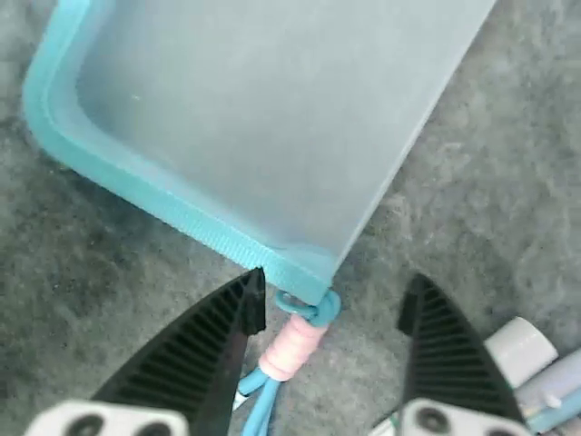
1. Give the pixel coordinates of the pink bead.
(292, 347)
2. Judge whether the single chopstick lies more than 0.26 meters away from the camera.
This photo doesn't show any single chopstick.
